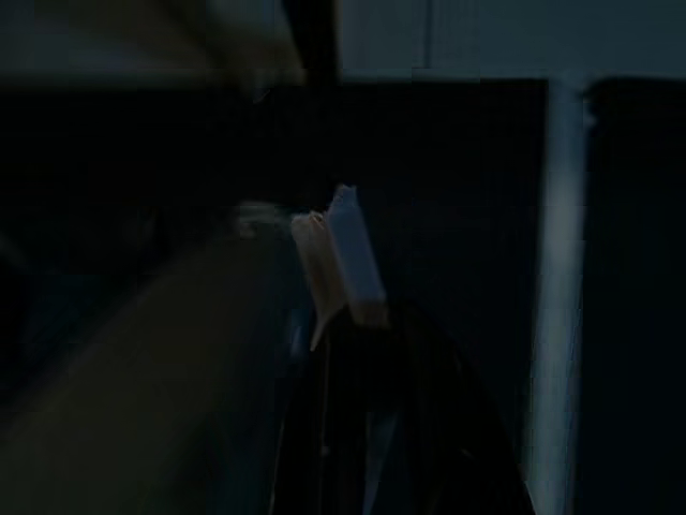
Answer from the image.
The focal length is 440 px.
The spot at pixel (366, 58) appears at a camera distance of 57.7 centimetres.
From where the picture was taken, the spot at pixel (322, 340) is about 8.7 centimetres away.
Relative to the camera, the spot at pixel (154, 226) sits at a depth of 59.9 centimetres.
Between the spot at pixel (357, 297) and the spot at pixel (324, 453), the one more in the foreground is the spot at pixel (324, 453).
The distance of the spot at pixel (537, 239) from the spot at pixel (322, 340) is about 58.4 centimetres.
The spot at pixel (537, 239) sits 60.1 centimetres from the camera.
The spot at pixel (269, 60) is at a depth of 58.0 centimetres.
